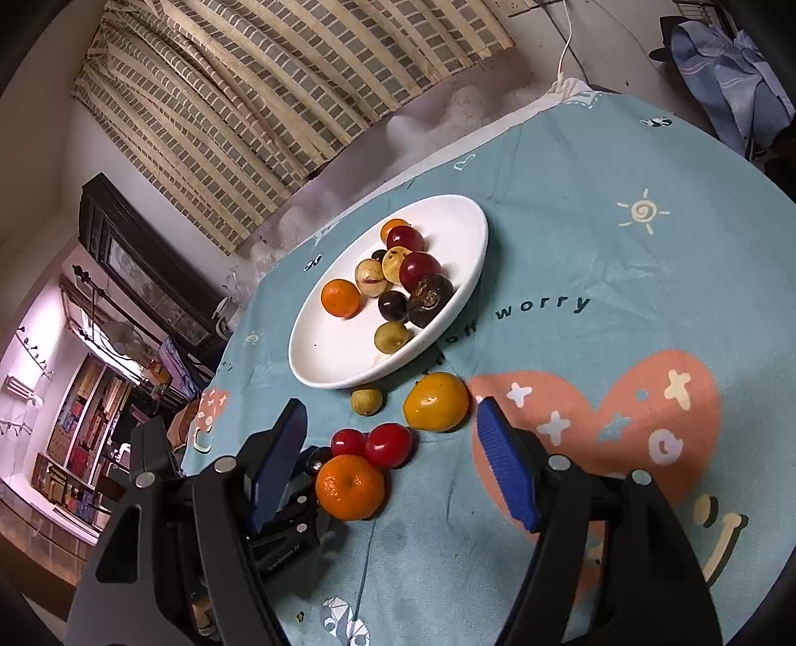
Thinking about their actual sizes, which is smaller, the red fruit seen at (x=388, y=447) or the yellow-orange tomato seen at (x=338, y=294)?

the red fruit

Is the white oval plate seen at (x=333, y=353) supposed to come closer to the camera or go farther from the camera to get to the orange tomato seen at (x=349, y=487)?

closer

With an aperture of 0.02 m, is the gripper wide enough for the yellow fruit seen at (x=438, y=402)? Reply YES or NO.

NO

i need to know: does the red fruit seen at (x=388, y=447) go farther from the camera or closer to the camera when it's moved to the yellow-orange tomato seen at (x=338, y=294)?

farther

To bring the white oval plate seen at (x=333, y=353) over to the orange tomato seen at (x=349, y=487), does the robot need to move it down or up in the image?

down

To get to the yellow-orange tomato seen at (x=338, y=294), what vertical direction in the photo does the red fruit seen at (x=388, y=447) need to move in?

up

